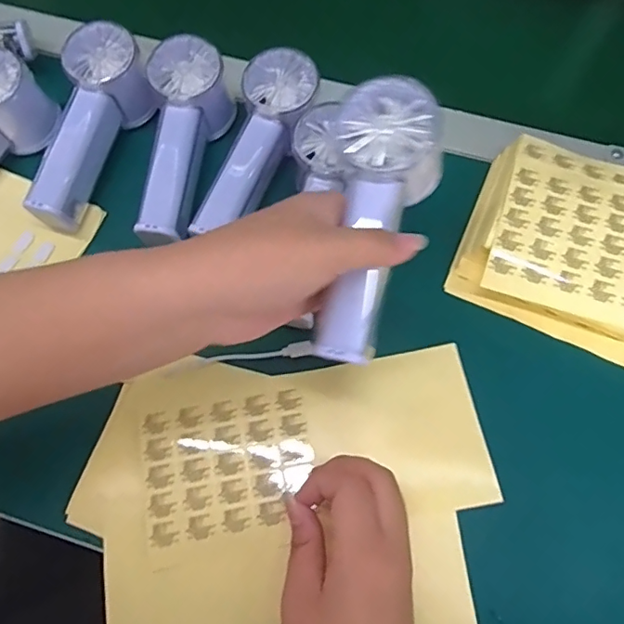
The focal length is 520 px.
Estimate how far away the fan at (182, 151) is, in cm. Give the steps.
Edge pixels: (191, 34), (175, 241)
Actual size: about 15.8 cm
Size in pixels = sqrt((191 - 175)^2 + (241 - 34)^2) = 208 px
Depth = focal length * actual size / size in pixels = 520 * 15.8 / 208 = 39.5 cm
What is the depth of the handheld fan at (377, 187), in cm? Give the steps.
Edge pixels: (390, 76), (362, 363)
Actual size: about 16.1 cm
Size in pixels = sqrt((390 - 362)^2 + (363 - 76)^2) = 288 px
Depth = focal length * actual size / size in pixels = 520 * 16.1 / 288 = 29.1 cm
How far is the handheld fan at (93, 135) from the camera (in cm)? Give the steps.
Edge pixels: (121, 25), (69, 233)
Actual size: about 16.2 cm
Size in pixels = sqrt((121 - 69)^2 + (233 - 25)^2) = 214 px
Depth = focal length * actual size / size in pixels = 520 * 16.2 / 214 = 39.4 cm
